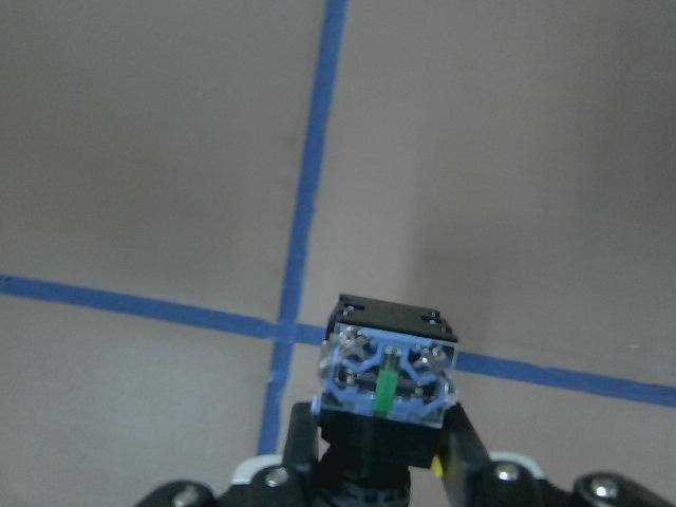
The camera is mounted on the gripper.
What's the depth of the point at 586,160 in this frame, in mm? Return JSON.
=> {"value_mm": 225}
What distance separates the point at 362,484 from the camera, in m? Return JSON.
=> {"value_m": 0.133}
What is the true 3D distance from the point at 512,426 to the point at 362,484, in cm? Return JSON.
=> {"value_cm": 13.3}
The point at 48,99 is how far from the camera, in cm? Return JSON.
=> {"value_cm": 22.9}
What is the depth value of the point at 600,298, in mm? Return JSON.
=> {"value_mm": 231}
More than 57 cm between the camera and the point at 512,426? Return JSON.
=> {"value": false}
